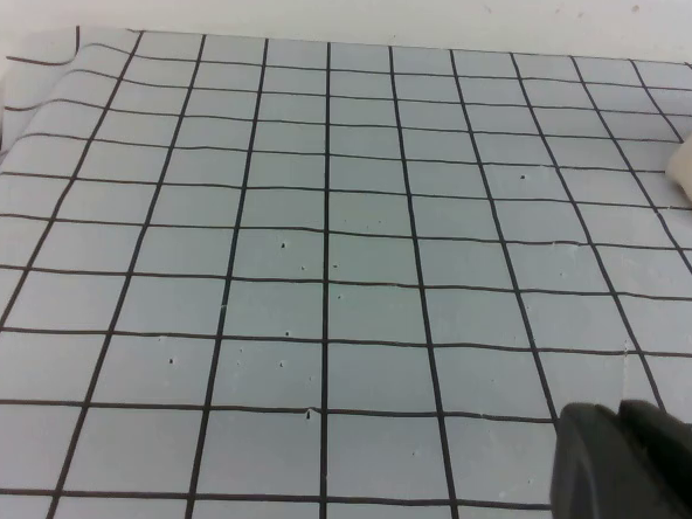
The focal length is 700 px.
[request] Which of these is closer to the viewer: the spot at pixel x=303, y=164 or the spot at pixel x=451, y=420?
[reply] Of the spot at pixel x=303, y=164 and the spot at pixel x=451, y=420, the one in front from the camera's view is the spot at pixel x=451, y=420.
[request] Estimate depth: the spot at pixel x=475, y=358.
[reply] The spot at pixel x=475, y=358 is at a depth of 32.5 centimetres.
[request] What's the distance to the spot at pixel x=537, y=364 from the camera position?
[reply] From the viewpoint of this photo, the spot at pixel x=537, y=364 is 32.5 centimetres away.
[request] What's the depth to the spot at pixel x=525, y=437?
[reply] The distance from the camera to the spot at pixel x=525, y=437 is 29.3 centimetres.
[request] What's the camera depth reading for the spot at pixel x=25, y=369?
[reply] The depth of the spot at pixel x=25, y=369 is 30.2 centimetres.
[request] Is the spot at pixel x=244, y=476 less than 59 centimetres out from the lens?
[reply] yes
